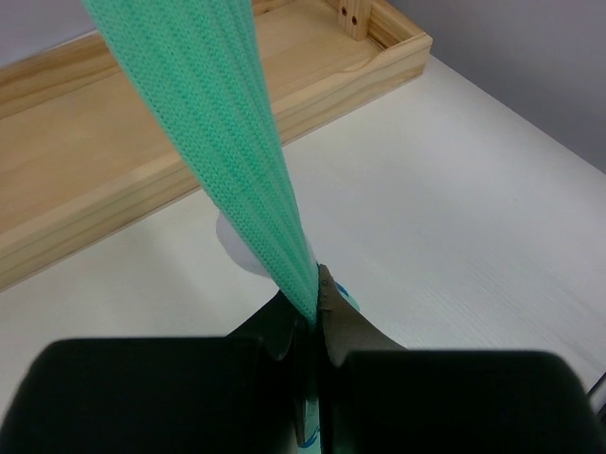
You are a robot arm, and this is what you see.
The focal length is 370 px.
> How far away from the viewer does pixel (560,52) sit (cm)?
40.6 centimeters
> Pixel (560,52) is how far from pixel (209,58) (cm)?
47.7 centimeters
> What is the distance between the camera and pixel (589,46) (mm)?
383 millimeters
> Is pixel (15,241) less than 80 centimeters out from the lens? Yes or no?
yes
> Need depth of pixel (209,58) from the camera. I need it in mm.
71 millimeters
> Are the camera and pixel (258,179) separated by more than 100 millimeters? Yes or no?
no
